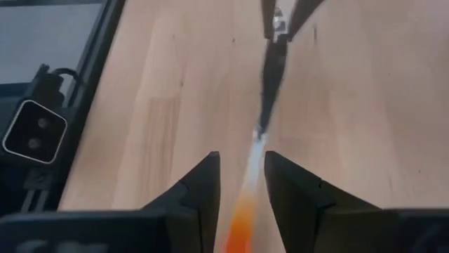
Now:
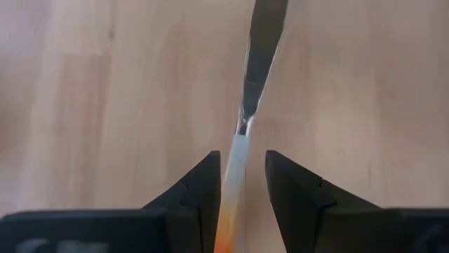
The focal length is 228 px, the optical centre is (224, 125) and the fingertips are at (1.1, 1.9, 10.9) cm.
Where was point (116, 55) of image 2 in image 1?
[184, 96]
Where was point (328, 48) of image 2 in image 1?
[341, 87]
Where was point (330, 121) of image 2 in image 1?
[348, 140]
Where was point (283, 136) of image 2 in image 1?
[309, 152]
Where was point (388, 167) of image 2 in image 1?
[406, 177]
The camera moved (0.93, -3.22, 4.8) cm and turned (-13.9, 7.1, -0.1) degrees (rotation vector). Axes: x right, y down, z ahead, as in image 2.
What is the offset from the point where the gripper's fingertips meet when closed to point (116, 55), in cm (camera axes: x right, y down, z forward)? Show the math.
Same point in image 1: (184, 96)
Lens distortion: small
Without the rotation = (184, 96) rotated by (13.9, -7.1, 0.1) degrees = (150, 35)
Parallax in x = 150 - 116 = 34 px
Pixels from centre = 150 - 224 = -74 px
Depth = (focal length × move right - pixels from centre × move ahead) / parallax = (228 × 0.93 - (-74) × 4.8) / 34 = (212.04 - (-355.2)) / 34 = 567.24 / 34 = 16.7 cm
Right of the camera = (x - centre x) × depth / focal length = (116 - 224) × 16.7 / 228 = -7.9 cm
Down from the camera = (y - centre y) × depth / focal length = (55 - 125) × 16.7 / 228 = -5.1 cm
From the fingertips = (right, down, depth) - fingertips = (-7.9, -5.1, 16.7) - (1.1, 1.9, 10.9) = (-9.0, -7.0, 5.8) cm
Between the fingers? no
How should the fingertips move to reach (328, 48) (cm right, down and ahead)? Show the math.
Same point in image 1: (341, 87)
Lens distortion: small
Without the rotation = (341, 87) rotated by (13.9, -7.1, 0.1) degrees = (314, 31)
Parallax in y = 31 - 48 = -17 px
Pixels from centre = 31 - 125 = -94 px
Depth = (focal length × move down - pixels from centre × move ahead) / parallax = (228 × (-3.22) - (-94) × 4.8) / (-17) = (-734.16 - (-451.2)) / (-17) = -282.96 / (-17) = 16.6 cm
Right of the camera = (x - centre x) × depth / focal length = (328 - 224) × 16.6 / 228 = 7.6 cm
Down from the camera = (y - centre y) × depth / focal length = (48 - 125) × 16.6 / 228 = -5.6 cm
From the fingertips = (right, down, depth) - fingertips = (7.6, -5.6, 16.6) - (1.1, 1.9, 10.9) = (6.5, -7.5, 5.7) cm
Between the fingers? no
